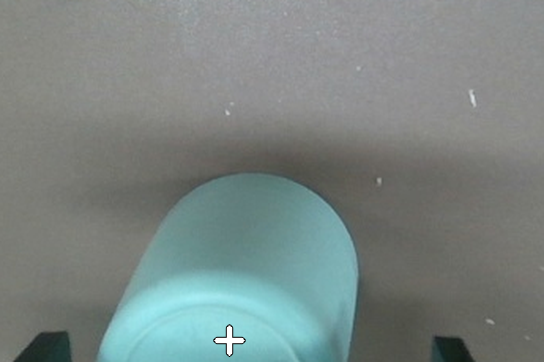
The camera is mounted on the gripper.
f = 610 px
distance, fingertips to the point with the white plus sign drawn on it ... 3 cm.
